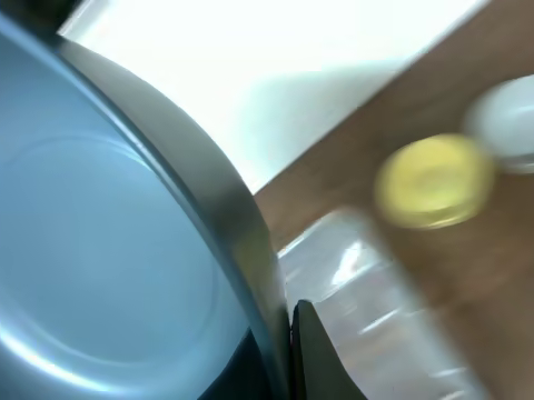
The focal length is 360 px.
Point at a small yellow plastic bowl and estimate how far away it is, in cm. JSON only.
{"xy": [435, 178], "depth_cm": 47.9}
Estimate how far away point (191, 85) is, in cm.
45.6
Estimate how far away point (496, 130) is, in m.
0.456
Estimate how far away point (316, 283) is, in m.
0.521
